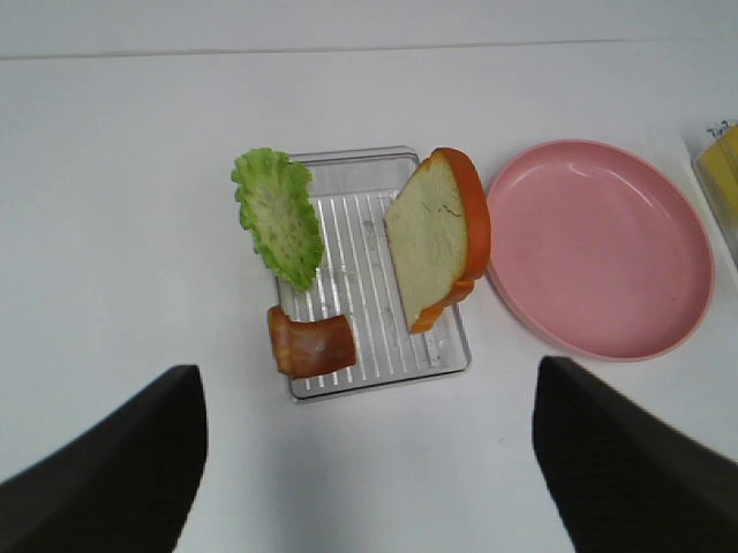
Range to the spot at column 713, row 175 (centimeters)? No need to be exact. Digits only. 57
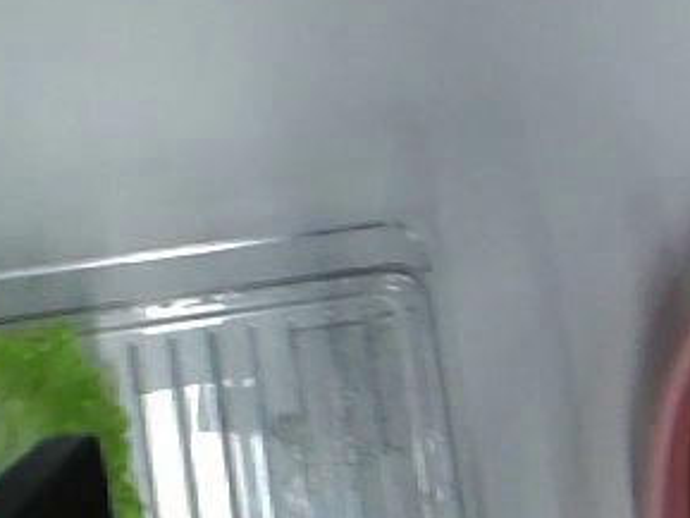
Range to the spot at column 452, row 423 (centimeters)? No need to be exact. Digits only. 34
